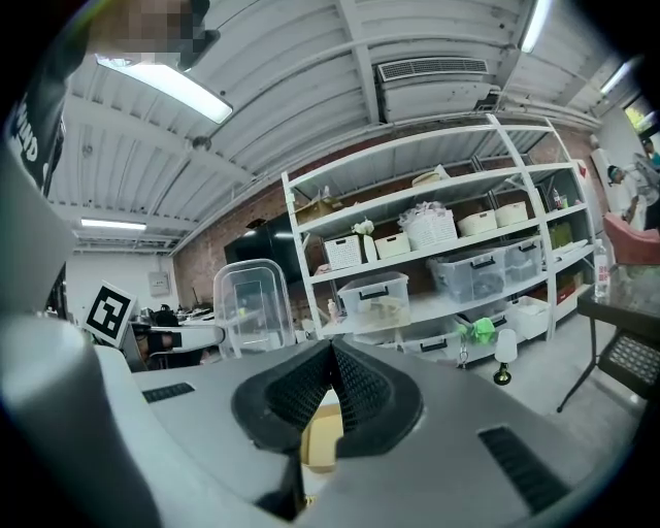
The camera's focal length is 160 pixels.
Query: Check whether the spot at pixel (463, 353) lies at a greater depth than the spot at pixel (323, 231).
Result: no
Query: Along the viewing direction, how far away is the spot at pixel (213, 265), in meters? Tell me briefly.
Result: Looks like 2.54 m.
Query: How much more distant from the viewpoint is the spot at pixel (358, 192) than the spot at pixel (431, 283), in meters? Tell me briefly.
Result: My estimate is 0.27 m.
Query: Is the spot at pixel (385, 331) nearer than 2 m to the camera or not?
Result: yes
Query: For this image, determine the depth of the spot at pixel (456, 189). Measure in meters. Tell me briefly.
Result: That's 0.96 m.
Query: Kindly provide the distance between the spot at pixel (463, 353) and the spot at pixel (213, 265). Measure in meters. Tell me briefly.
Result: 3.60 m or so.
